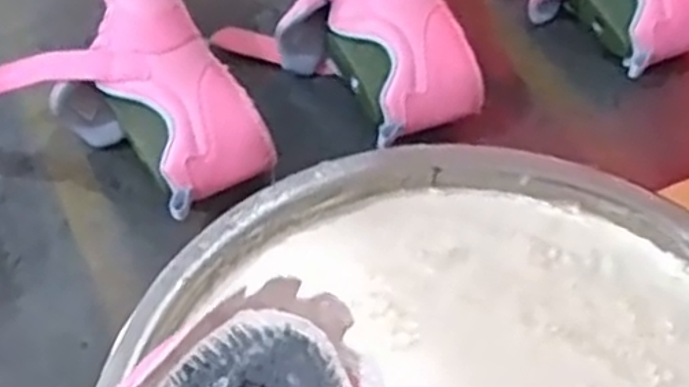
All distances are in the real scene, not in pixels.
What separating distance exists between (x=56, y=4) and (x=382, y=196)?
39.2cm

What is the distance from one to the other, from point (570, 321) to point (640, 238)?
0.064 meters

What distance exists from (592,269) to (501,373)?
0.261 ft

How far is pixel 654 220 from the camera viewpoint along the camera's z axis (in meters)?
0.475

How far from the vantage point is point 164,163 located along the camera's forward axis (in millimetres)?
593

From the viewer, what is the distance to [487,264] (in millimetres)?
471

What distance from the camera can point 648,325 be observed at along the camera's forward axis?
0.455 meters

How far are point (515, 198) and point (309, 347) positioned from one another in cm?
22.9

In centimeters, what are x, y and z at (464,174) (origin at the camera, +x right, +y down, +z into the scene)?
(6.2, -0.9, 48.9)

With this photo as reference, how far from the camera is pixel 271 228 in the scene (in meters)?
0.462

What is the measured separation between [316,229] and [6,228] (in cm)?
25.2

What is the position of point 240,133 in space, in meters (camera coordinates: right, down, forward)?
(-0.067, -0.037, 0.597)

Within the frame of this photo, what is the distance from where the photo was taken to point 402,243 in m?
0.475

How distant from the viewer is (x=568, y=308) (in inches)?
17.95

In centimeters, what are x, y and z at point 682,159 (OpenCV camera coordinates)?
(24.0, -2.2, 67.5)

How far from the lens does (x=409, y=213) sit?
0.484 m

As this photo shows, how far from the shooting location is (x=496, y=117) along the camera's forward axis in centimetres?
70.4
